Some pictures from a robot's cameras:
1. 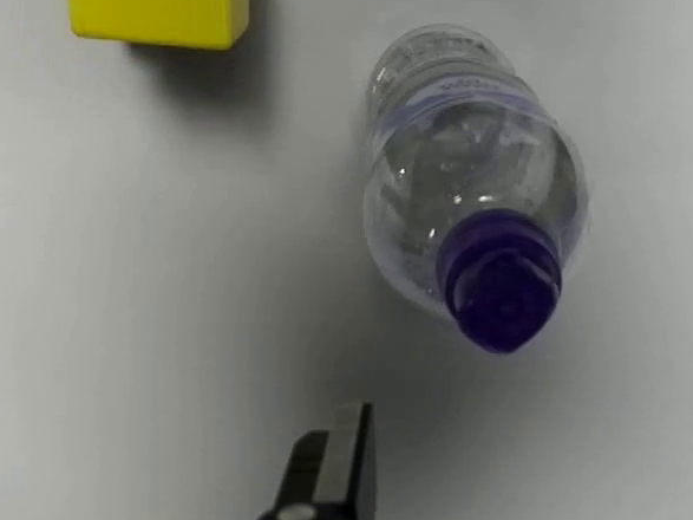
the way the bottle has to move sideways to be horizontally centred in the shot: left.
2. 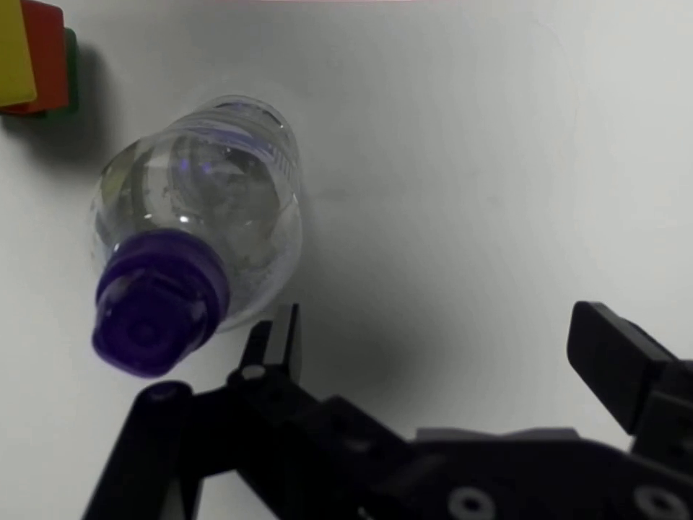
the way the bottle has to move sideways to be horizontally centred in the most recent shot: right.
